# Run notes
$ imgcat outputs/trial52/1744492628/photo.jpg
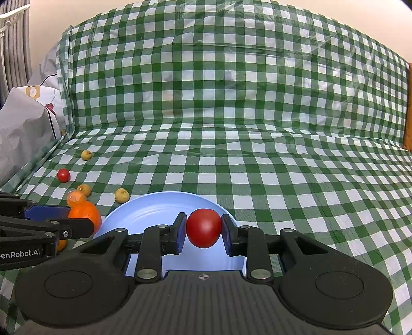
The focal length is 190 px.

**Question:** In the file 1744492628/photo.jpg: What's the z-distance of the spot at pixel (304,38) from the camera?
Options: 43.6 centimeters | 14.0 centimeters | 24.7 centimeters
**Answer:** 43.6 centimeters

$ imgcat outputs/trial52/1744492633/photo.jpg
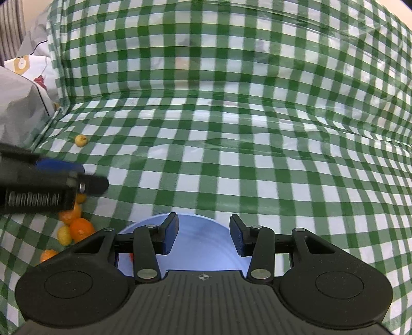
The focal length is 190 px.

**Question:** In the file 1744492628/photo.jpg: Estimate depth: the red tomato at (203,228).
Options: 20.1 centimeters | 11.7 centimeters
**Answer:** 11.7 centimeters

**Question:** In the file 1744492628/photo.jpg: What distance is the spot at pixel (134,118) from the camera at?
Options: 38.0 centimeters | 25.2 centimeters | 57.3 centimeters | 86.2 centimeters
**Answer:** 57.3 centimeters

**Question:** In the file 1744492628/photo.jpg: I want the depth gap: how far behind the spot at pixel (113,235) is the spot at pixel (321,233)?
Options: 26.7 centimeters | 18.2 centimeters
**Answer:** 18.2 centimeters

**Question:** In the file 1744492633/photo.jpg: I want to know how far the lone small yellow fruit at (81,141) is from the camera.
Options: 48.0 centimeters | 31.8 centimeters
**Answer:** 31.8 centimeters

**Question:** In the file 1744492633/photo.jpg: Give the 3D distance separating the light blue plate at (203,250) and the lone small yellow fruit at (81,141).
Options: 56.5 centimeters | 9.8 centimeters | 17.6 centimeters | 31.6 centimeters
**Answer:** 31.6 centimeters

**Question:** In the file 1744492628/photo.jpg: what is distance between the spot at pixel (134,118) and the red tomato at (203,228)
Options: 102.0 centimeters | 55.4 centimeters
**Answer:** 55.4 centimeters

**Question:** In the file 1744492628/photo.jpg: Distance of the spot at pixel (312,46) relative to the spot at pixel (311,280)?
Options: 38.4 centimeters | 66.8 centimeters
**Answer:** 66.8 centimeters

